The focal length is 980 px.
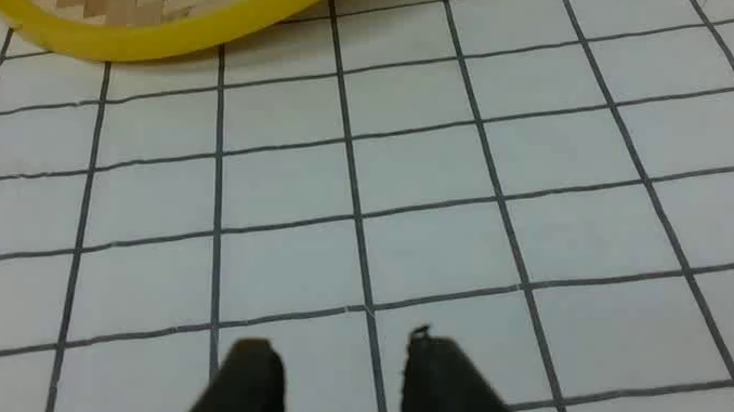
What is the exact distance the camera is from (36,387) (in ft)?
0.960

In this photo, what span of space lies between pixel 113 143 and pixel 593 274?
0.602ft

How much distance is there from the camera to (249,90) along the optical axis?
384 mm

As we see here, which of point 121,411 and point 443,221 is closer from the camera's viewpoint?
point 121,411

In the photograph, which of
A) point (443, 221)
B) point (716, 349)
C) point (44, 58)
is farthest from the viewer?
point (44, 58)

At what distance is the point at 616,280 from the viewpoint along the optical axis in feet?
0.997

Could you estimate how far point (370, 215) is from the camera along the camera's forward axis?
332 millimetres

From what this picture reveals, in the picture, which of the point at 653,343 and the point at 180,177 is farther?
the point at 180,177

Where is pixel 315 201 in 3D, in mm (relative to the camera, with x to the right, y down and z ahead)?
(-18, -2, 338)

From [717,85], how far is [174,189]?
20.1 centimetres

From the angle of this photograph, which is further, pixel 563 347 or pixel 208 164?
pixel 208 164

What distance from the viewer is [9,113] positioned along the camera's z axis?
0.387 meters

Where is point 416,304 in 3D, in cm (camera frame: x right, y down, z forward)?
(1.5, 3.0, 30.4)

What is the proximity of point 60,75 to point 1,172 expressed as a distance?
59 millimetres

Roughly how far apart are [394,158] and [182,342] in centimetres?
10.2

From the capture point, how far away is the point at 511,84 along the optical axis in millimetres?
372

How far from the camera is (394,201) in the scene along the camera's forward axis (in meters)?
0.335

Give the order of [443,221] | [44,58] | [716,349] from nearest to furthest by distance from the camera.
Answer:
[716,349], [443,221], [44,58]

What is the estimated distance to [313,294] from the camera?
310 millimetres

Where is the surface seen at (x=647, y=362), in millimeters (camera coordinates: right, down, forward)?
(79, 44, 283)

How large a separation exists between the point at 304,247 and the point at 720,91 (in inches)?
6.41

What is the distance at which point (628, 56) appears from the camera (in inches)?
14.93

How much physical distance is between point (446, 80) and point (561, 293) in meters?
0.110
